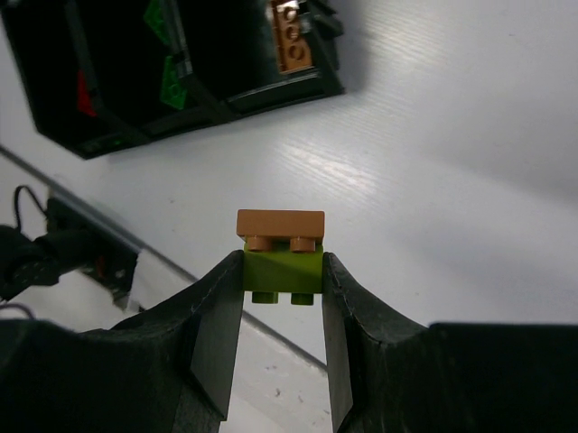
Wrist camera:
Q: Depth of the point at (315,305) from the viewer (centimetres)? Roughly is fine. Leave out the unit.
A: 39
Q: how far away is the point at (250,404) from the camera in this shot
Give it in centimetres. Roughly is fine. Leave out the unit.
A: 49
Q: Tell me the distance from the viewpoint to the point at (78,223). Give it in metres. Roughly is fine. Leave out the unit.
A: 0.53
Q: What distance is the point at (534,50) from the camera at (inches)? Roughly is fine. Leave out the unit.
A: 10
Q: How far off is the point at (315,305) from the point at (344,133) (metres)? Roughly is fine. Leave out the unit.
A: 0.19
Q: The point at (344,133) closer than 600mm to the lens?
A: yes
